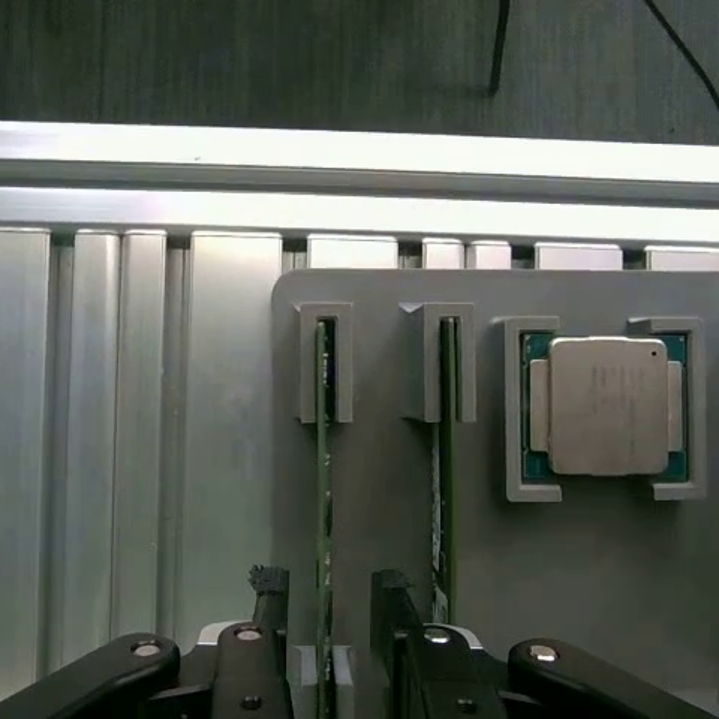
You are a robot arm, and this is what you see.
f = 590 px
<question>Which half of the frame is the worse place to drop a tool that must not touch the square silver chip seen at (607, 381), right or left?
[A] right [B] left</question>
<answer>[A] right</answer>
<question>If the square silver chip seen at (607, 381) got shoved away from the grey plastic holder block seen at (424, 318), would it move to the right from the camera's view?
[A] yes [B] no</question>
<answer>[A] yes</answer>
